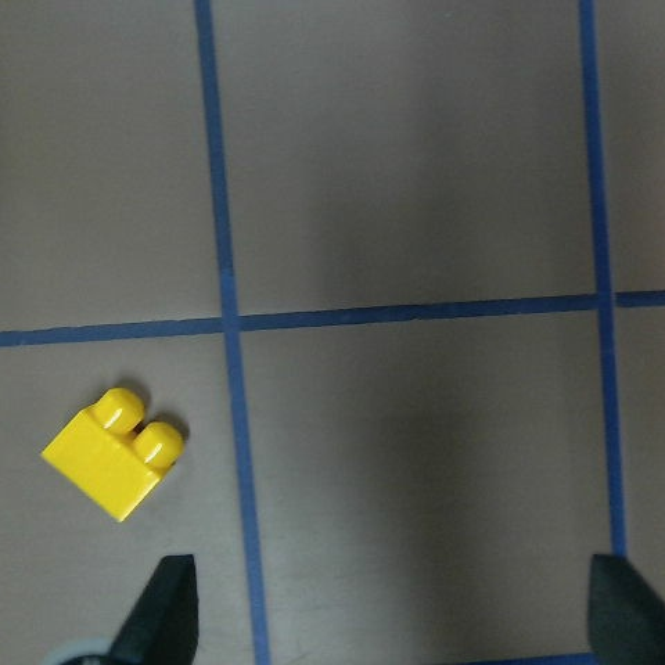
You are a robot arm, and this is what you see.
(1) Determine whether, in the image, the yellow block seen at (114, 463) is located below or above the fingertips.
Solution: In the image, the yellow block seen at (114, 463) is above the fingertips.
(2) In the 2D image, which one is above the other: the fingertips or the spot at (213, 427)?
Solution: In the 2D image, the spot at (213, 427) is above the fingertips.
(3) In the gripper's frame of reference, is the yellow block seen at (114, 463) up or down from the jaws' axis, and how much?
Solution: Go 4.3 cm down.
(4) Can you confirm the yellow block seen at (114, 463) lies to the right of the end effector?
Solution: nope
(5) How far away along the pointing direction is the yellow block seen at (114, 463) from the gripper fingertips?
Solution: Something like 21.5 cm.
